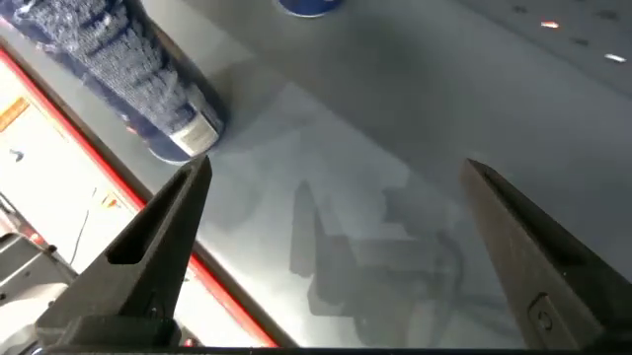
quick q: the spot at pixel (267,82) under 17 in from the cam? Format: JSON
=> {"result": true}
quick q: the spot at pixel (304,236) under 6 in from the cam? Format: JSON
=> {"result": false}
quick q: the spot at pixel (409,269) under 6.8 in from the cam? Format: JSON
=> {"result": false}
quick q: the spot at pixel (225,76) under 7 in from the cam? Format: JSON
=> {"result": false}
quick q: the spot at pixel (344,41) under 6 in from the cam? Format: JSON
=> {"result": false}
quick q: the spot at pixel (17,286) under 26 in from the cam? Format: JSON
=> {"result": true}
